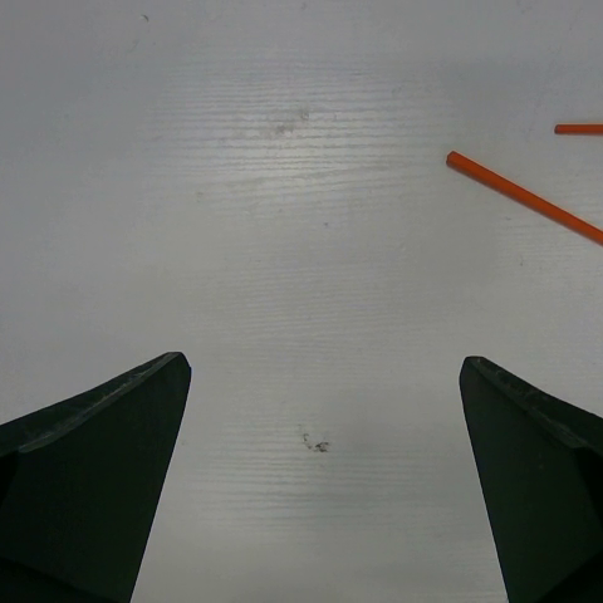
How far ahead of the fingertips is the yellow-orange stick near (456, 160), measured along the gripper's pointing direction?
=> 15.5cm
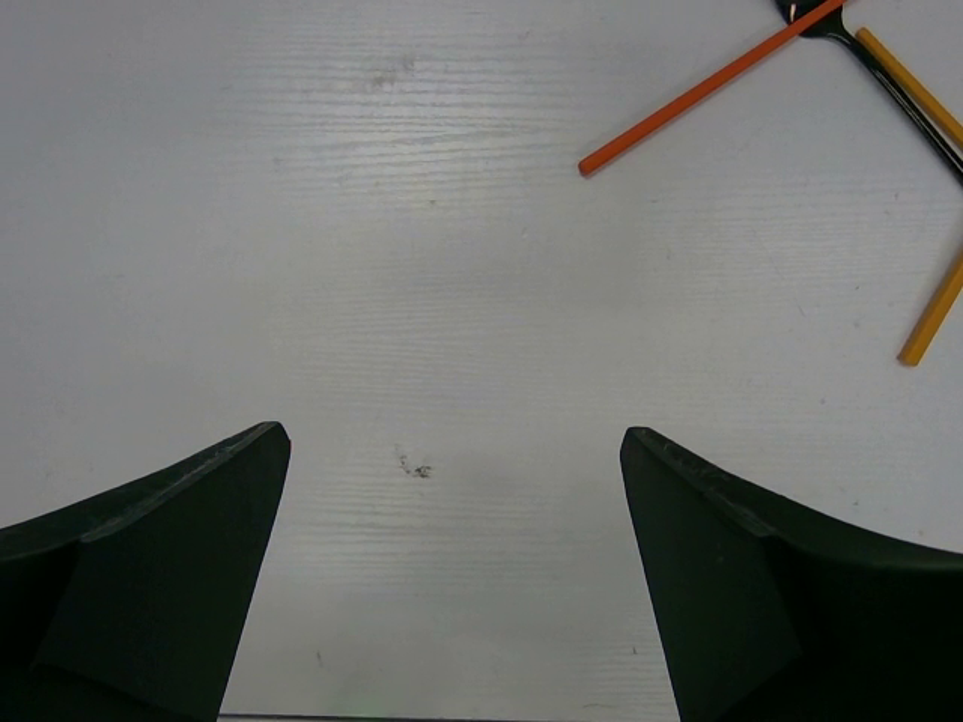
How far ahead of the fingertips is the dark fork handle, measured along the gripper's pointing direction?
=> 19.0cm
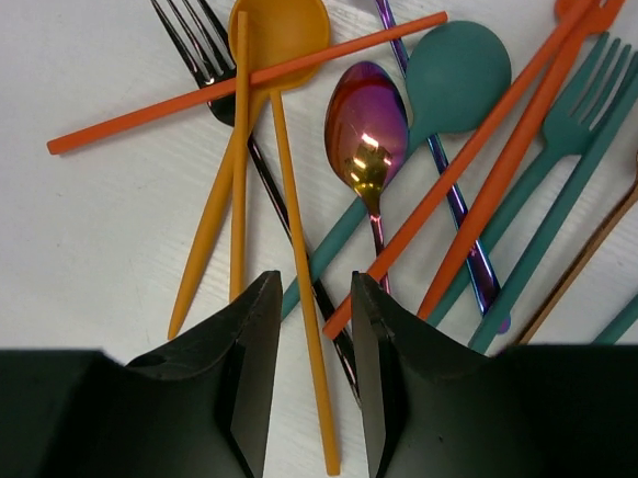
How far ahead of the fingertips is the iridescent spoon near (365, 117), measured along the gripper's pointing direction?
=> 6.4cm
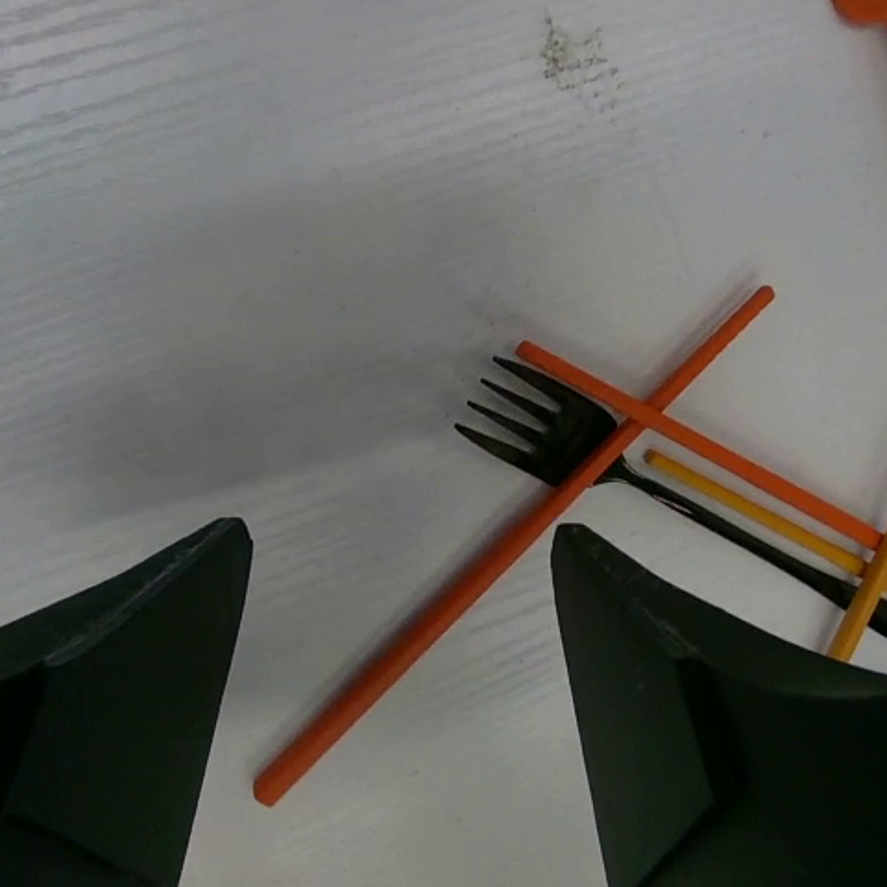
How far ahead of the fingertips is the dark fork, measured along the gripper's pointing direction?
=> 3.9cm
